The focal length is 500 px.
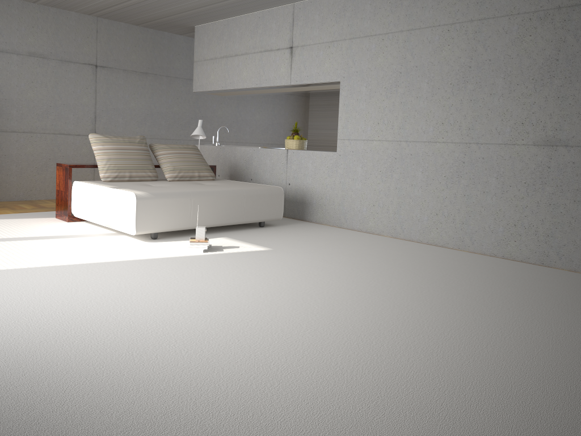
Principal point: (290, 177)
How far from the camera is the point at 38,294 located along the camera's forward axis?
3.37m

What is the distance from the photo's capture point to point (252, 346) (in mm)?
2662

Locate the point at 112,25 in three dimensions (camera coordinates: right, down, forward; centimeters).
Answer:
(-315, -270, 889)

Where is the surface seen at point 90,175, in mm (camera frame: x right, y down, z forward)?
(-3516, -38, 8817)

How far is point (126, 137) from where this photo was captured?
6.66 metres

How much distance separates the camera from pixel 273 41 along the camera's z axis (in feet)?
25.0

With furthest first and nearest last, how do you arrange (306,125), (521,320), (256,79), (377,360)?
(306,125) > (256,79) > (521,320) > (377,360)

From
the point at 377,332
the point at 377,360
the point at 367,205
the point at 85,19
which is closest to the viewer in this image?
the point at 377,360

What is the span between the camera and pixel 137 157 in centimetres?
655

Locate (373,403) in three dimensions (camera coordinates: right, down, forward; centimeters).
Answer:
(35, 95, 212)

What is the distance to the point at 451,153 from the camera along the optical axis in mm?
5612

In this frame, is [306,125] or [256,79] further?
[306,125]

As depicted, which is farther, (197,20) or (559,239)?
(197,20)

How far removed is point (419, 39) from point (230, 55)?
3.56m

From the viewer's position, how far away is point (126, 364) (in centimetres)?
238

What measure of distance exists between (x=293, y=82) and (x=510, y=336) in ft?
16.8

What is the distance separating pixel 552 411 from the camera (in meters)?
2.12

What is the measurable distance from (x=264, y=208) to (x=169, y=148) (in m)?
1.71

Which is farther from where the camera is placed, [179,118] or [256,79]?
[179,118]

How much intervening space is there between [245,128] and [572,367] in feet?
30.3

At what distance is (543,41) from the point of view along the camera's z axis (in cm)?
492

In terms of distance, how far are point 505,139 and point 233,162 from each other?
448 centimetres

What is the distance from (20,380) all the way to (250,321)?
4.16 ft
